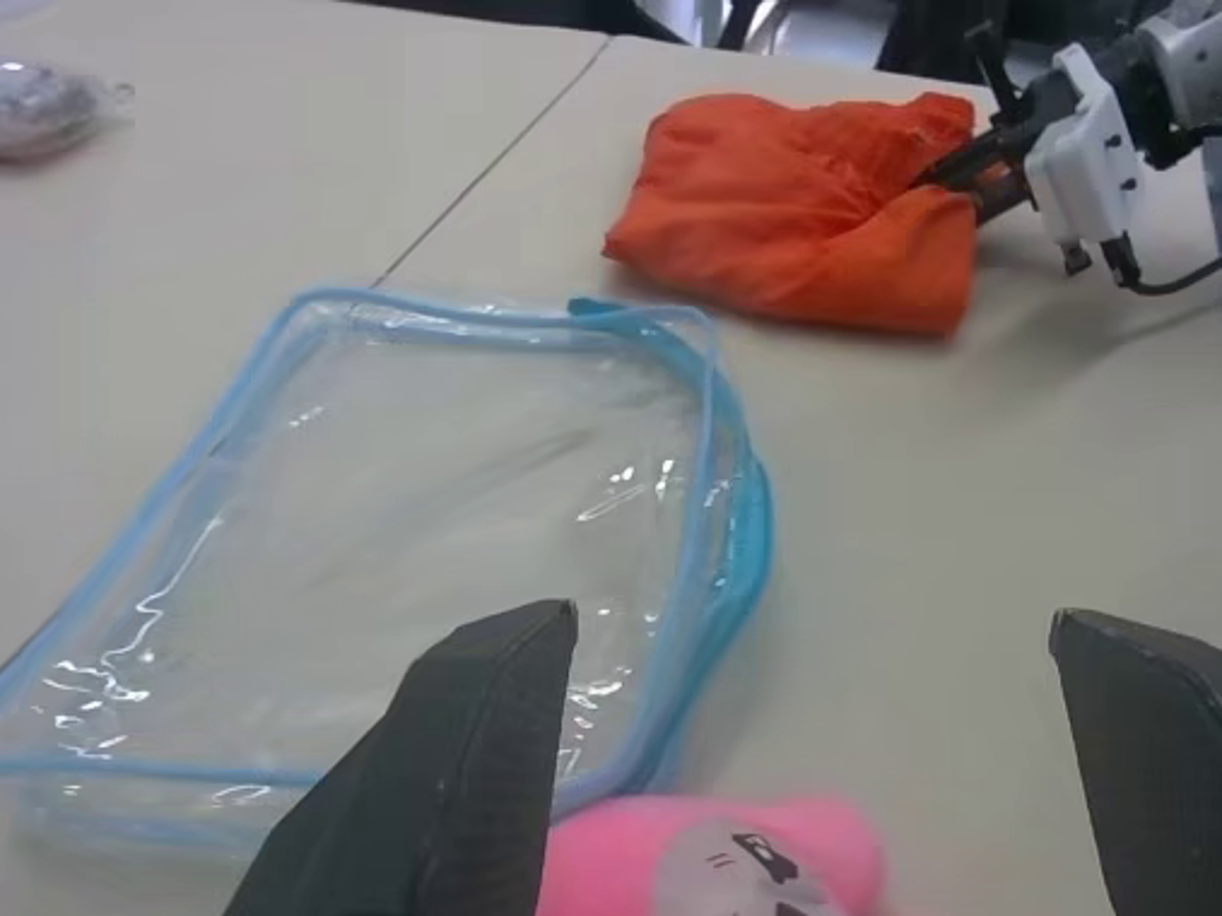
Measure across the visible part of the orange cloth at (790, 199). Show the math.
Real size ≈ 17.0 cm
Endpoints: (635, 184), (971, 218)
Size in the image = √((971 - 635)² + (218 - 184)²) = 338 px
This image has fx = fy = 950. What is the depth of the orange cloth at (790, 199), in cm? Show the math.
Depth = focal length × real size / size in the image = 950 × 17.0 / 338 = 47.8 cm
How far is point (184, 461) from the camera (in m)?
0.365
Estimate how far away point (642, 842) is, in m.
0.220
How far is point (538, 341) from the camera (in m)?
0.421
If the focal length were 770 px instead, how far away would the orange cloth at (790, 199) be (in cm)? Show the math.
Depth = focal length × real size / size in the image = 770 × 17.0 / 338 = 38.7 cm
